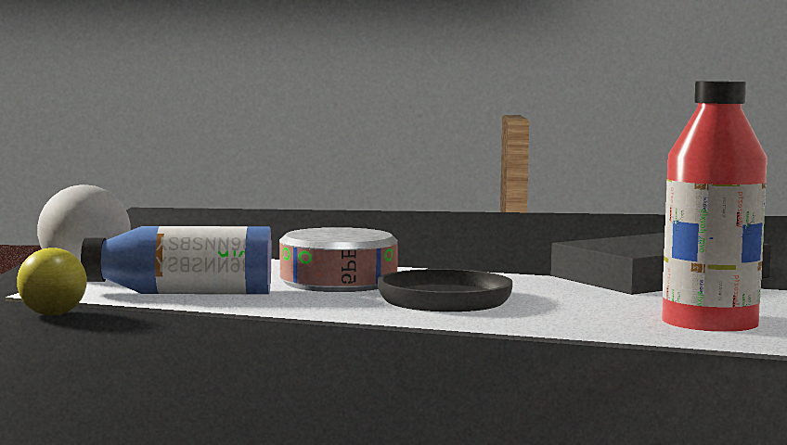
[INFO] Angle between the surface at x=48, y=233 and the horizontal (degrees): 89
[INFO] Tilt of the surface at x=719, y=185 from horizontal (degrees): 89
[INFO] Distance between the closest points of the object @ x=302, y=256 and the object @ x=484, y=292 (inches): 0.4
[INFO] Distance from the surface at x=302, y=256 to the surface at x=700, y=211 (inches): 10.9
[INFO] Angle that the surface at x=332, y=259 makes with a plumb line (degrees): 0
